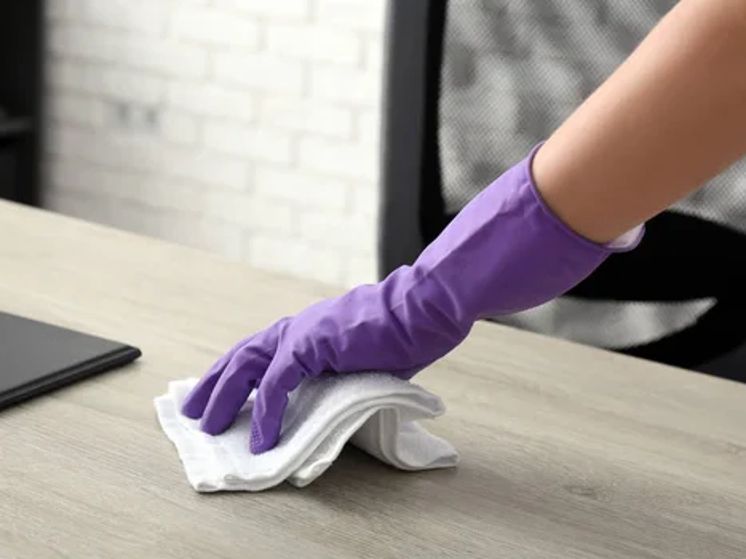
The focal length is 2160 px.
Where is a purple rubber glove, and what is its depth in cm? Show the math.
Position in the image: (409, 305)
Endpoints: (189, 417), (639, 229)
Apparent size = √((639 - 189)² + (417 - 229)²) = 488 px
Real size ≈ 29.0 cm
Distance from the camera = focal length · real size / apparent size = 2160 · 29.0 / 488 = 128.4 cm
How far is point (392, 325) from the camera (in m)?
1.289
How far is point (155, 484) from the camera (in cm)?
123.5
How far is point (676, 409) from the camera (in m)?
1.438
